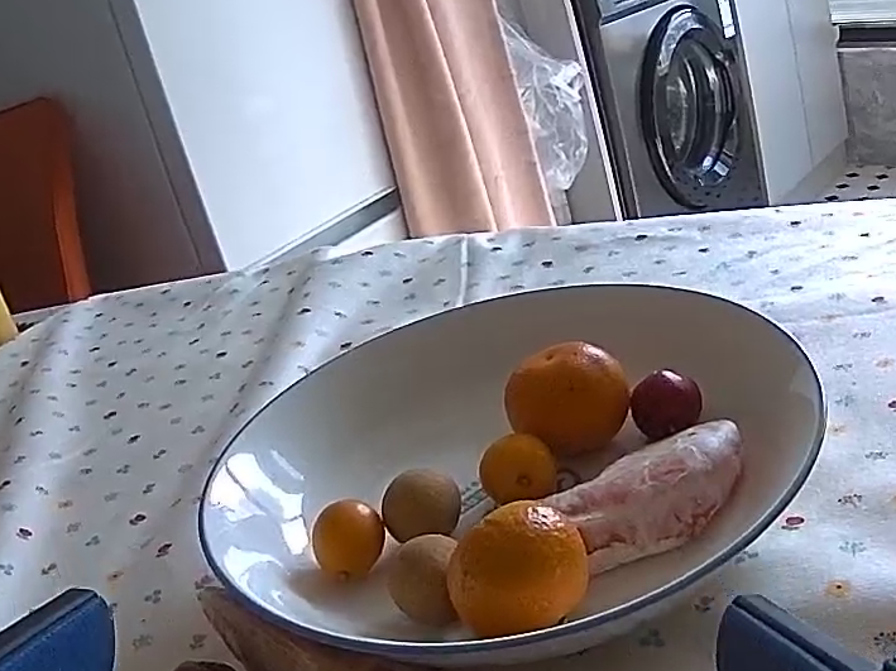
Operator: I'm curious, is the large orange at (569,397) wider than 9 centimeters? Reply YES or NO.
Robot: NO
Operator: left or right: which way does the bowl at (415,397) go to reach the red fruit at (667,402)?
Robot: Right
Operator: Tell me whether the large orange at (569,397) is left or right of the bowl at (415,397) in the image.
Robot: Right
